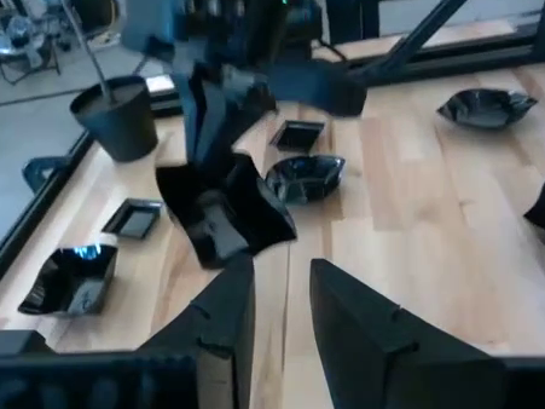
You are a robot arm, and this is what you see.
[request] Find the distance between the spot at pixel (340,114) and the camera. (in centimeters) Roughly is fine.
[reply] 24 cm.
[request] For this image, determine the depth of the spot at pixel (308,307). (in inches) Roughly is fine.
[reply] 14 in.
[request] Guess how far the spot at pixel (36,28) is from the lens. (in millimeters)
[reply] 3413 mm.
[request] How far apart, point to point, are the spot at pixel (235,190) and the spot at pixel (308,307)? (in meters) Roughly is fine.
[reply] 0.13 m.
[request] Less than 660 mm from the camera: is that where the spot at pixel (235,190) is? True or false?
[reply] True.
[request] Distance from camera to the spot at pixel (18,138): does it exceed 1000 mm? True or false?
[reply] True.
